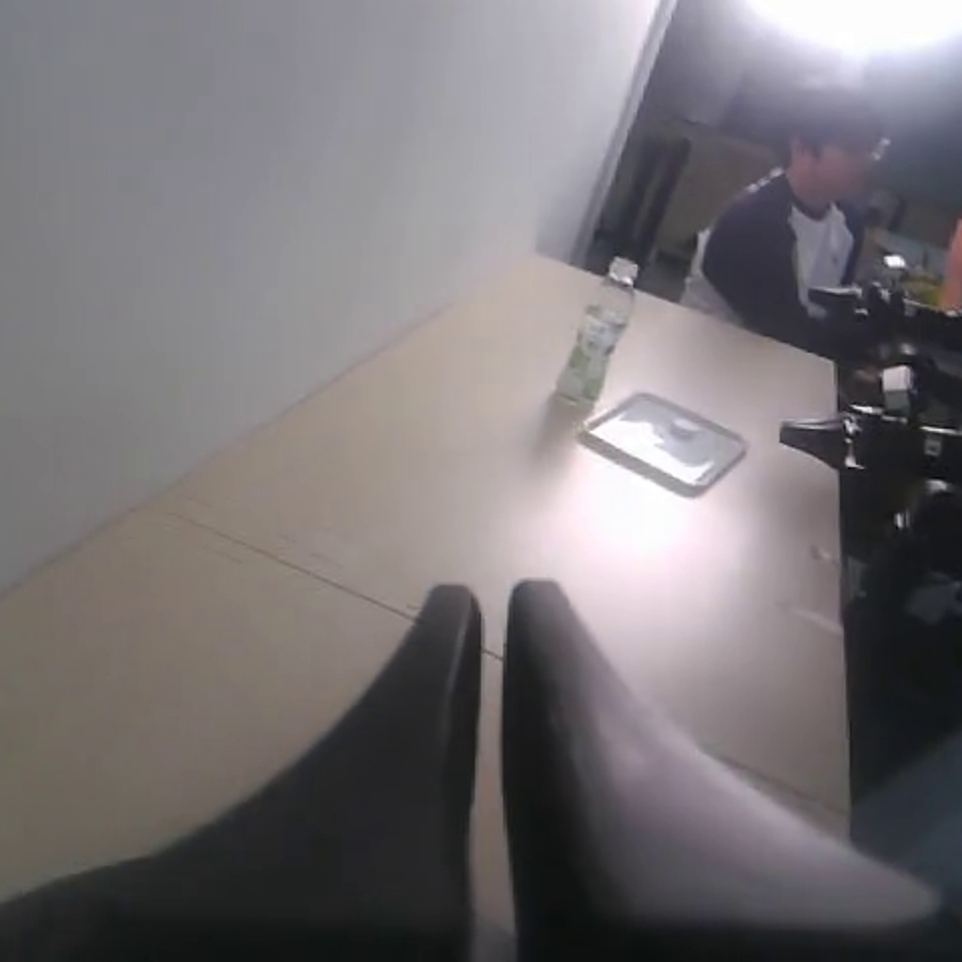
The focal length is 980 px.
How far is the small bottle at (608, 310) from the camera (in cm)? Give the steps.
Physical size ≈ 20.5 cm
Edges: (574, 399), (628, 261)
Apparent size = √((628 − 574)² + (399 − 261)²) = 148 px
Depth = focal length × physical size / apparent size = 980 × 20.5 / 148 = 135.7 cm
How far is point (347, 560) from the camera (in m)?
0.94
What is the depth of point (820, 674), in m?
0.97
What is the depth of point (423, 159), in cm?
111.4
